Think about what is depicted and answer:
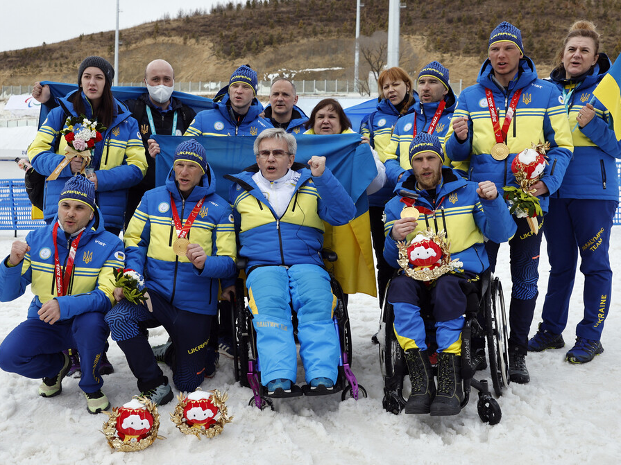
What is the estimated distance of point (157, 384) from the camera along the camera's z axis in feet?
11.8

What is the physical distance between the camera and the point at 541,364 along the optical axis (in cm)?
412

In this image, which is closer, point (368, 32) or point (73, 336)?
point (73, 336)

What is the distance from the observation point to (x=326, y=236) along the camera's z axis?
4.41m

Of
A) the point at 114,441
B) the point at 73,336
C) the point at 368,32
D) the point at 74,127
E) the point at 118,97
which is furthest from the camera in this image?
the point at 368,32

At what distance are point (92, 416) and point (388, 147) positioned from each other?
268 cm

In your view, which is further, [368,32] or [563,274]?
[368,32]

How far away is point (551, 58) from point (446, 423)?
51227 millimetres

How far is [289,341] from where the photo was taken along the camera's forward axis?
11.0 ft

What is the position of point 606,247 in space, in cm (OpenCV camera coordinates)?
(209, 11, 412)

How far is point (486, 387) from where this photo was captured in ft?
10.7

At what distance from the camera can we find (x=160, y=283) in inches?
147

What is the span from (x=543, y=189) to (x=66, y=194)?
2964 mm

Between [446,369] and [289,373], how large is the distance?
864 mm

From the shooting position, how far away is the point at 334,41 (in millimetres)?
57430

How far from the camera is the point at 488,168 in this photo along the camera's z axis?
3782mm

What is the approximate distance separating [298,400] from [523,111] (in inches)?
91.7

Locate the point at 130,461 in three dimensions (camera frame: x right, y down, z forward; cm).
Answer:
(-87, 111, 282)

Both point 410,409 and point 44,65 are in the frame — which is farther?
point 44,65

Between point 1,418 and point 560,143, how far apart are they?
3.75 metres

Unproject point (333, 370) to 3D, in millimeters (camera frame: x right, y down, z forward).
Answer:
(129, 780, 3295)

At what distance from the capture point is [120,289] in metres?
3.53

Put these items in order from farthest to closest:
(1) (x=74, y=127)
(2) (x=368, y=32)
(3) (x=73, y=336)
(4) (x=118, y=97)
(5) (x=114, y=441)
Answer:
(2) (x=368, y=32) → (4) (x=118, y=97) → (1) (x=74, y=127) → (3) (x=73, y=336) → (5) (x=114, y=441)
